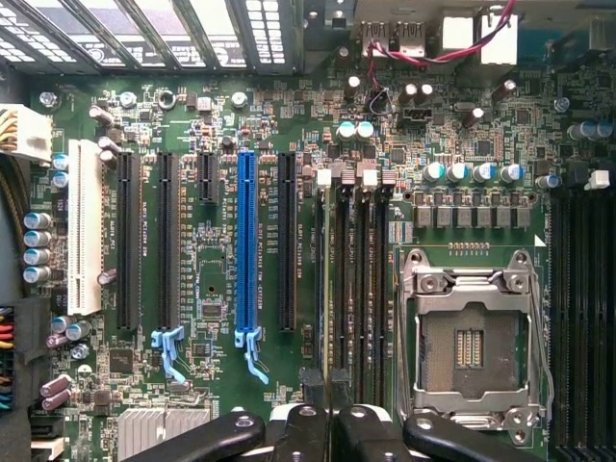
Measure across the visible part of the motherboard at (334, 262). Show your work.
Physical size ~ 27.3 cm
Opposite edges: (32, 264), (550, 261)
Size in the image = sqrt((550 - 32)**2 + (264 - 261)**2) = 518 px
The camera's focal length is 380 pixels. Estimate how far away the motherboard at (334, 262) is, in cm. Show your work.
Distance from the camera = focal length * physical size / size in the image = 380 * 27.3 / 518 = 20.0 cm
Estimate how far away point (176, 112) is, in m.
0.201
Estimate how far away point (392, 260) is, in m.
0.202
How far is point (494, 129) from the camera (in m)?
0.203
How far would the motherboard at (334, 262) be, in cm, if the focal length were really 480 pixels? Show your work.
Distance from the camera = focal length * physical size / size in the image = 480 * 27.3 / 518 = 25.3 cm
